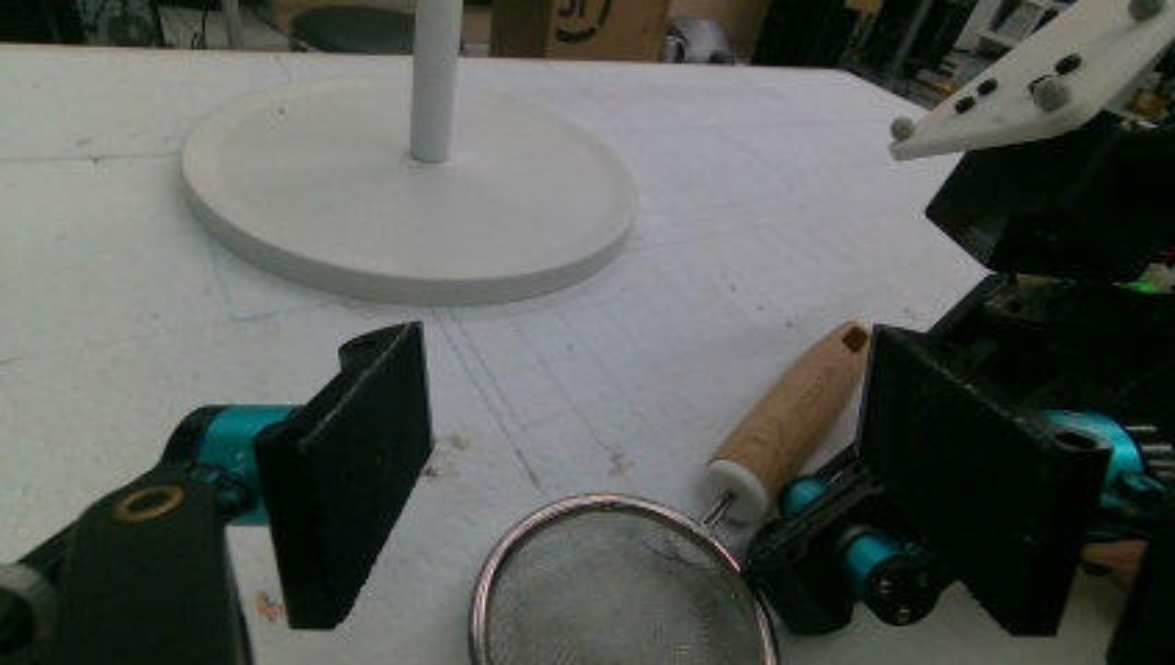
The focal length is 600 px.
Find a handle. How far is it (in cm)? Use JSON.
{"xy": [760, 458], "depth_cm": 17.8}
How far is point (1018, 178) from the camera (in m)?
0.149
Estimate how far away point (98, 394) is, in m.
0.170
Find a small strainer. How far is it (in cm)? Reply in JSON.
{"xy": [613, 588], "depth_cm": 15.6}
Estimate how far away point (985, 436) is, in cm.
7.3
